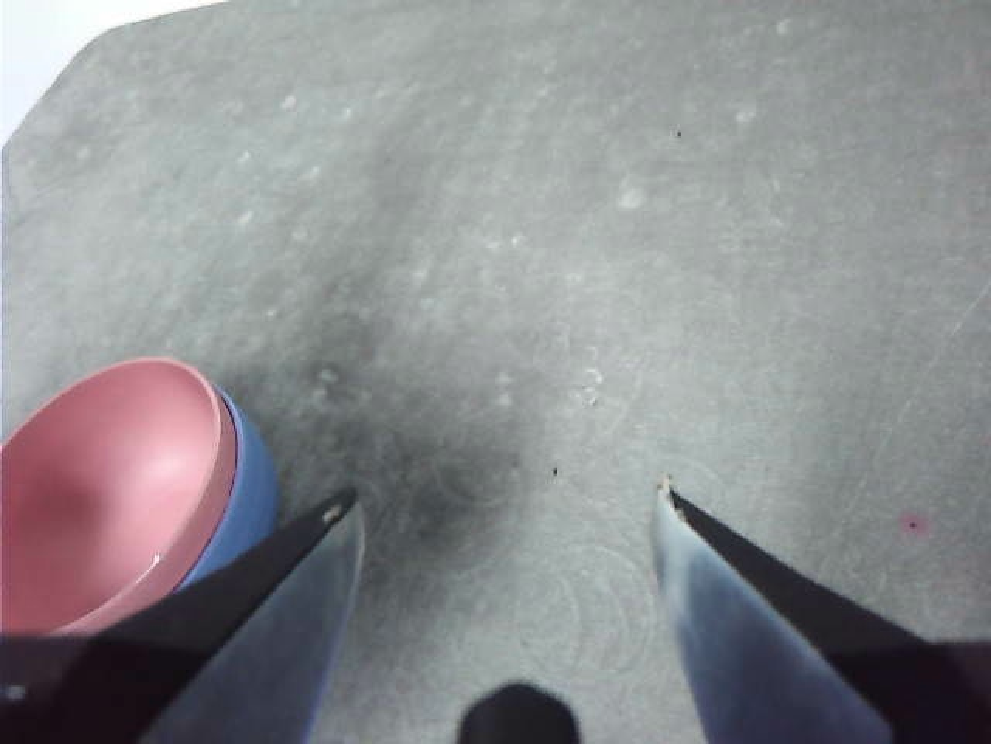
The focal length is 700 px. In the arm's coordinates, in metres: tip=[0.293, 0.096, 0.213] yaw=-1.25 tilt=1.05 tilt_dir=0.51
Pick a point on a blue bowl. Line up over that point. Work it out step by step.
Blue bowl: at (245, 526)
Going straight down, the gripper lands at: (654, 717)
Offset right in the picture ≈ -0.177 m
Offset up in the picture ≈ 0.082 m
Picture right, in the arm's axes = (cos(yaw), sin(yaw)) = (cos(-1.25), sin(-1.25)) = (0.315, -0.949)
Picture up, in the arm's axes = (-sin(yaw), cos(yaw)) = (0.949, 0.315)
Move = offset right · picture right + offset up · picture up = -0.177 · (0.315, -0.949) + 0.082 · (0.949, 0.315) = (0.022, 0.194) m
New position = tip + move = (0.293, 0.096) + (0.022, 0.194) = (0.315, 0.290) m
Distance to move = √(0.022² + 0.194²) = 0.195 m
Lined up already (within 0.02 m)? 0.195 ≥ 0.02, so no
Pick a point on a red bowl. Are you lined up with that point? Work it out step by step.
Red bowl: at (118, 473)
Going straight down, the gripper lands at: (654, 717)
Offset right in the picture ≈ -0.286 m
Offset up in the picture ≈ 0.136 m
Picture right, in the arm's axes = (cos(yaw), sin(yaw)) = (cos(-1.25), sin(-1.25)) = (0.315, -0.949)
Picture up, in the arm's axes = (-sin(yaw), cos(yaw)) = (0.949, 0.315)
Move = offset right · picture right + offset up · picture up = -0.286 · (0.315, -0.949) + 0.136 · (0.949, 0.315) = (0.039, 0.314) m
New position = tip + move = (0.293, 0.096) + (0.039, 0.314) = (0.332, 0.410) m
Distance to move = √(0.039² + 0.314²) = 0.316 m
Lined up (within 0.02 m)? 0.316 ≥ 0.02, so no
